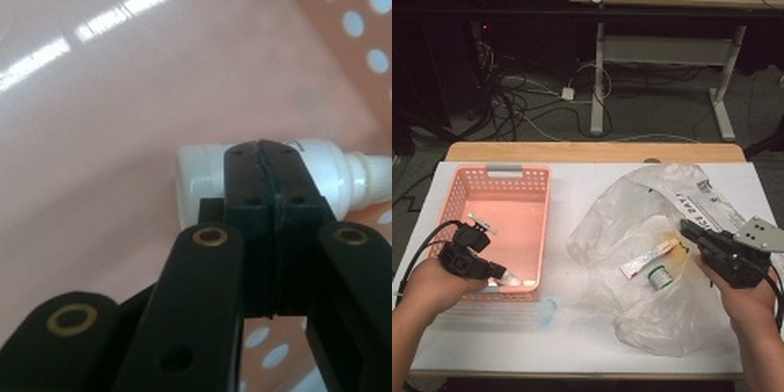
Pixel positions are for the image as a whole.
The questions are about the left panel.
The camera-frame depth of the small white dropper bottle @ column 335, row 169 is 4.7 inches.
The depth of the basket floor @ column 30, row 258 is 5.3 inches.
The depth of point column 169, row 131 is 5.6 inches.
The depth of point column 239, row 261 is 2.7 inches.
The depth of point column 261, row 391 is 3.9 inches.
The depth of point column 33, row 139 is 5.3 inches.
